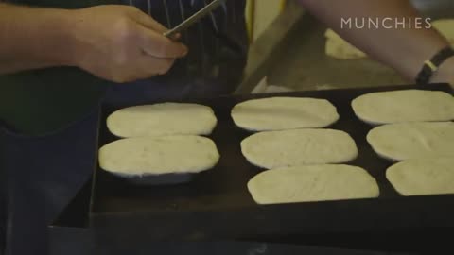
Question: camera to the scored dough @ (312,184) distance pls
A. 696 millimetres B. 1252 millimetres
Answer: B

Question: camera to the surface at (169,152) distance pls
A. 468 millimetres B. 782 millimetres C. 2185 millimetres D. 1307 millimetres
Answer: D

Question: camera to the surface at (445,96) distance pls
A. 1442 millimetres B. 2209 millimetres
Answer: A

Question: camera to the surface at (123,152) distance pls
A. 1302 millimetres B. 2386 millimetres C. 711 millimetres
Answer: A

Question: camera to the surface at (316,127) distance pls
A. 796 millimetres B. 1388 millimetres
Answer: B

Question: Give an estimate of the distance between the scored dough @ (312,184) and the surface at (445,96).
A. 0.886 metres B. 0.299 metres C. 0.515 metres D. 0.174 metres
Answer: B

